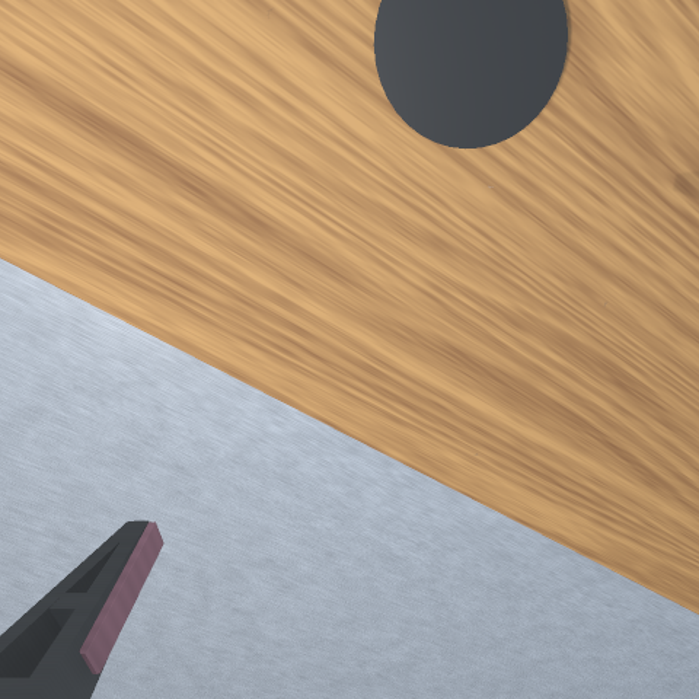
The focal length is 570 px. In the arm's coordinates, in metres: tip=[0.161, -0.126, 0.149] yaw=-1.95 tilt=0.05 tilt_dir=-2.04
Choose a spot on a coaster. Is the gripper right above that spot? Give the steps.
Coaster: at (469, 64)
Spot straight below the gripper: (417, 161)
Offset right in the image: about 0.025 m
Offset up in the image: about 0.045 m
Image right, in the arm's axes = (cos(yaw), sin(yaw)) = (cos(-1.95), sin(-1.95)) = (-0.370, -0.929)
Image up, in the arm's axes = (-sin(yaw), cos(yaw)) = (0.929, -0.370)
Move = offset right * image right + offset up * image up = 0.025 * (-0.370, -0.929) + 0.045 * (0.929, -0.370) = (0.033, -0.040) m
New position = tip + move = (0.161, -0.126) + (0.033, -0.040) = (0.194, -0.166) m
Distance to move = sqrt(0.033^2 + (-0.040)^2) = 0.052 m
Lined up (within 0.02 m)? 0.052 >= 0.02, so no
